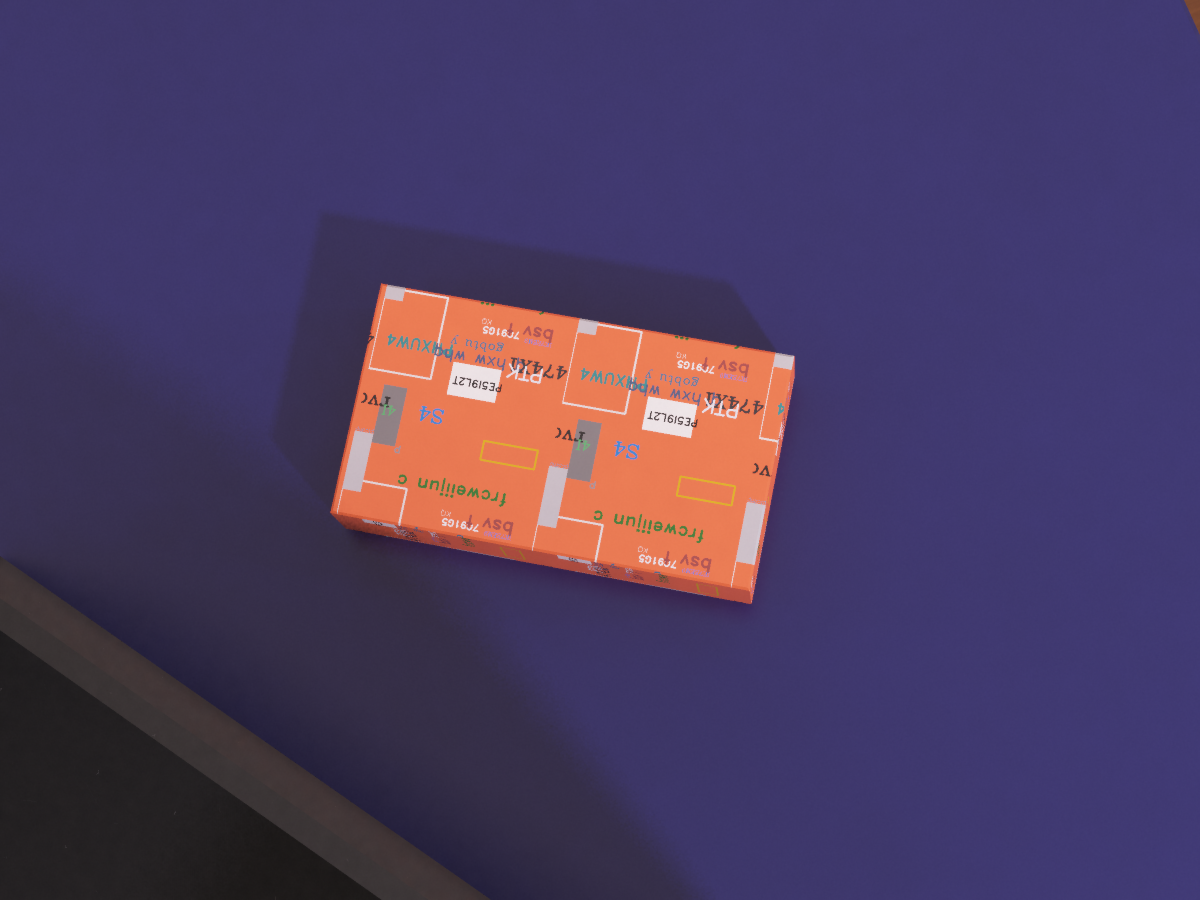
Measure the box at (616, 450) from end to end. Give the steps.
Physical size ≈ 14.2 cm
Edge pixels: (355, 402), (774, 480)
Apparent size = √((774 - 355)² + (480 - 402)²) = 426 px
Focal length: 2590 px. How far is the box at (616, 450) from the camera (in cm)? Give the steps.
Depth = focal length × physical size / apparent size = 2590 × 14.2 / 426 = 86.3 cm
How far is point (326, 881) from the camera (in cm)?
86.0
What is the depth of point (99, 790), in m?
0.872
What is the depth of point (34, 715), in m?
0.879
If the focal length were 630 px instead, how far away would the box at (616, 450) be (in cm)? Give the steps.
Depth = focal length × physical size / apparent size = 630 × 14.2 / 426 = 21.0 cm
